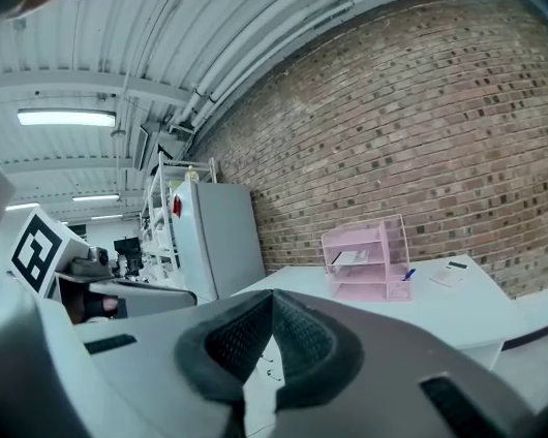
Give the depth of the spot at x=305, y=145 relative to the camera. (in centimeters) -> 102 centimetres.
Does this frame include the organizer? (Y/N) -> Y.
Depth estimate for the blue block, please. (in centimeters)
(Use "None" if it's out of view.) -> None
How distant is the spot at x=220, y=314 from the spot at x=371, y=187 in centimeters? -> 96 centimetres.
